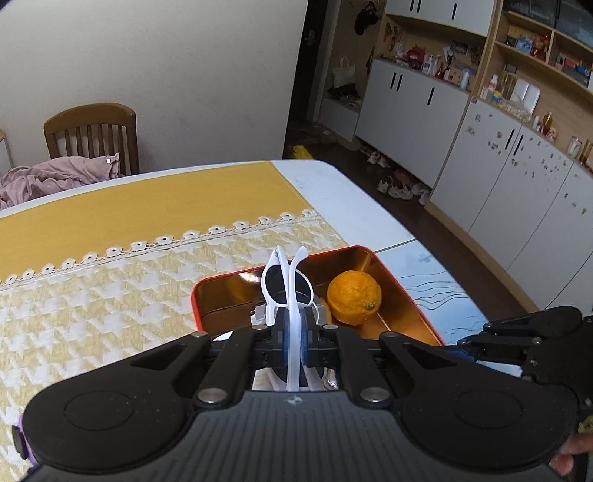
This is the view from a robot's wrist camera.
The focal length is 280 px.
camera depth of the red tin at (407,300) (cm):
24
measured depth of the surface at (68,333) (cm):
21
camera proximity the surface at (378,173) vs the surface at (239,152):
surface at (239,152)
